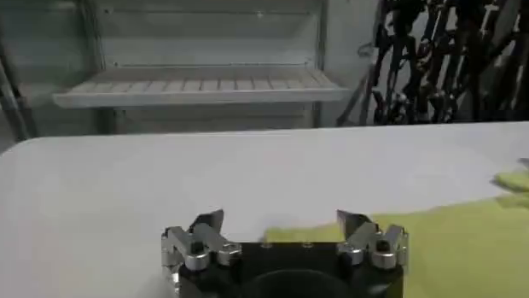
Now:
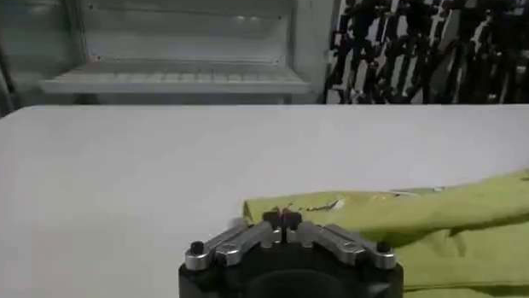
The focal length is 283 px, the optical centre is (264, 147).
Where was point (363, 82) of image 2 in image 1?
[406, 85]
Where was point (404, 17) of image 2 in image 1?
[453, 8]
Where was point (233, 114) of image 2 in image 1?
[270, 144]
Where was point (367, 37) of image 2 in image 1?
[410, 34]
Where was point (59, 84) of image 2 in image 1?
[73, 98]
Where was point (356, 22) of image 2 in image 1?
[398, 17]
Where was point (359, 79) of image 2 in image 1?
[400, 82]
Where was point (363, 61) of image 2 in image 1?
[404, 62]
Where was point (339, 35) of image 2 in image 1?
[376, 32]
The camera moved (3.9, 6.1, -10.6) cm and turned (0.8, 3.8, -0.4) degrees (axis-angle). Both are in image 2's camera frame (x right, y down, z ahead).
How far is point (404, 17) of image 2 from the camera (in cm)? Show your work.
Match in image 1: (453, 8)
Lens distortion: small
With the camera's turn undone = (453, 8) rotated by (-0.8, -3.8, 0.4) degrees = (427, 20)
Shift in x = 427 - 404 = 23 px
Pixels from centre = 427 - 264 = 163 px
Depth = (focal length * move right - pixels from centre * move ahead) / shift = (283 * 3.9 - 163 * (-10.6)) / 23 = (1103.7 - (-1727.8)) / 23 = 2831.5 / 23 = 123.1 cm
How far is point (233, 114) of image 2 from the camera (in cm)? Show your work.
Match in image 1: (270, 144)
Lens distortion: small
With the camera's turn undone = (270, 144) rotated by (-0.8, -3.8, 0.4) degrees = (251, 148)
Shift in y = 148 - 114 = 34 px
Pixels from centre = 148 - 147 = 1 px
Depth = (focal length * move down - pixels from centre * move ahead) / shift = (283 * 6.1 - 1 * (-10.6)) / 34 = (1726.3 - (-10.6)) / 34 = 1736.9 / 34 = 51.1 cm
